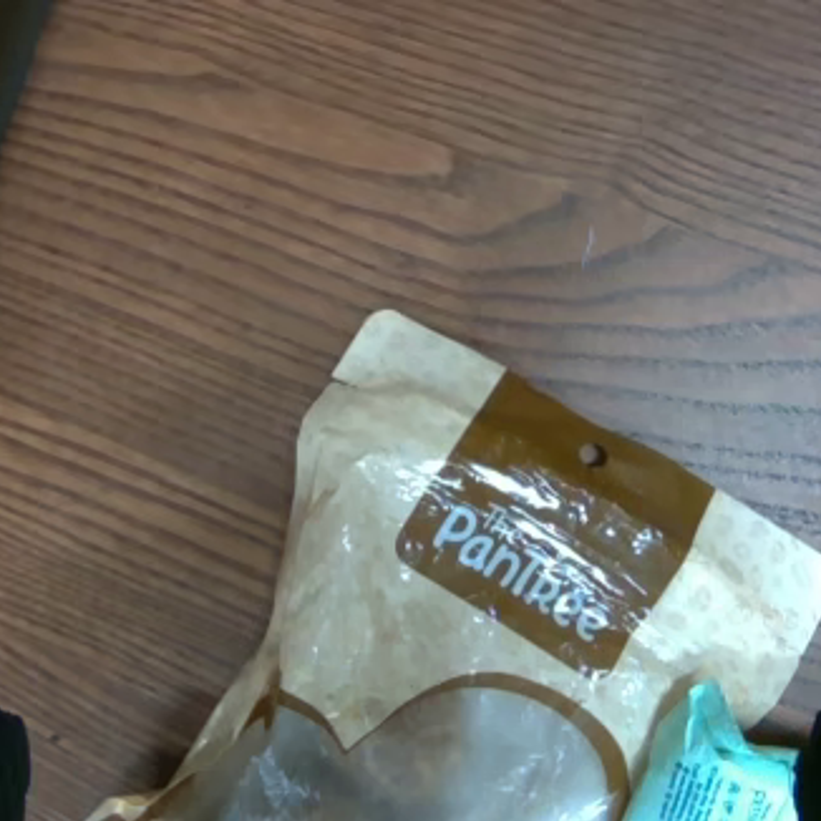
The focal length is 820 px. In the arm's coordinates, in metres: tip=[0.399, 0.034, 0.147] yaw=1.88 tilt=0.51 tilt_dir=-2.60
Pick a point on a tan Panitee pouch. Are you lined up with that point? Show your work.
Tan Panitee pouch: pixel (532, 580)
Spot straight below the gripper: (461, 600)
Error right in the image ~ 0.020 m
Error up in the image ~ 0.005 m
Image right, in the arm's axes = (cos(yaw), sin(yaw)) = (cos(1.88), sin(1.88)) = (-0.304, 0.953)
Image up, in the arm's axes = (-sin(yaw), cos(yaw)) = (-0.953, -0.304)
Move = error right * image right + error up * image up = 0.020 * (-0.304, 0.953) + 0.005 * (-0.953, -0.304) = (-0.011, 0.018) m
Goal = tip + move = (0.399, 0.034) + (-0.011, 0.018) = (0.388, 0.052) m
Distance to move = sqrt((-0.011)**2 + 0.018**2) = 0.021 m
Lined up (within 0.02 m)? 0.021 >= 0.02, so no
